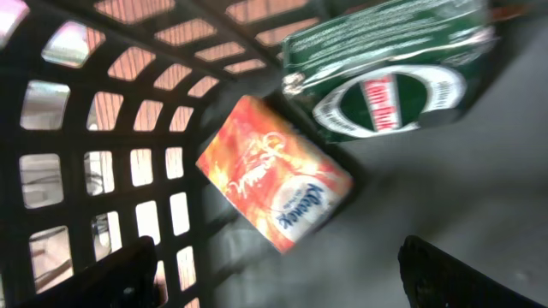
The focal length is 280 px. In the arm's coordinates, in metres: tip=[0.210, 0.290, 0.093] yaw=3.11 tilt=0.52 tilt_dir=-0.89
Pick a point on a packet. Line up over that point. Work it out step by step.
Packet: at (284, 184)
Going straight down, the gripper lands at: (307, 215)
Gap right in the picture ≈ -0.011 m
Gap up in the picture ≈ 0.015 m
Picture right, in the arm's axes = (cos(yaw), sin(yaw)) = (cos(3.11), sin(3.11)) = (-1.000, 0.032)
Picture up, in the arm's axes = (-sin(yaw), cos(yaw)) = (-0.032, -1.000)
Move = gap right × picture right + gap up × picture up = -0.011 × (-1.000, 0.032) + 0.015 × (-0.032, -1.000) = (0.011, -0.015) m
Goal = tip + move = (0.210, 0.290) + (0.011, -0.015) = (0.221, 0.275) m
Distance to move = √(0.011² + (-0.015)²) = 0.019 m
Lined up already (within 0.02 m)? 0.019 < 0.02, so yes
